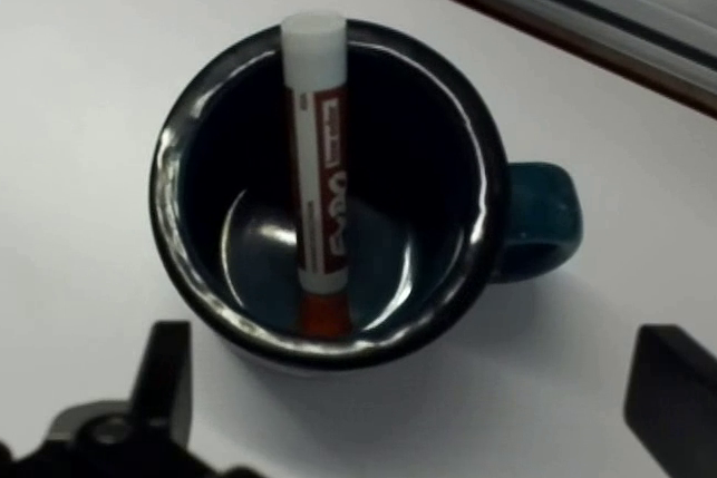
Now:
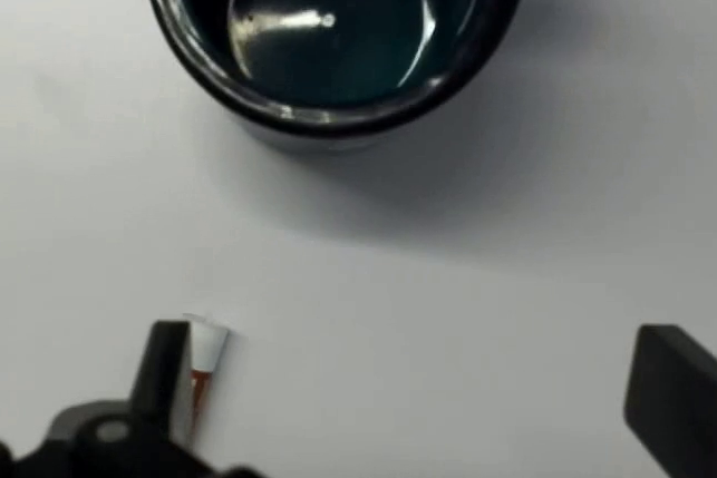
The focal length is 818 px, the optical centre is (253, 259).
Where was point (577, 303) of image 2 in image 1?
out of view
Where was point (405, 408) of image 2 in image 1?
out of view
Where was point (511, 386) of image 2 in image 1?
out of view
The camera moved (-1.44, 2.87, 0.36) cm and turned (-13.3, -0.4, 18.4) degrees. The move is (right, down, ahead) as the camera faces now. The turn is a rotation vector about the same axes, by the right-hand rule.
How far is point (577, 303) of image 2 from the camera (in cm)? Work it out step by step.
Match in image 1: out of view, so can't triangulate
Depth by eye: about 30.8 cm
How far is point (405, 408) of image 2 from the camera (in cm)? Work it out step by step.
Match in image 1: out of view, so can't triangulate
Depth by eye: about 31.4 cm
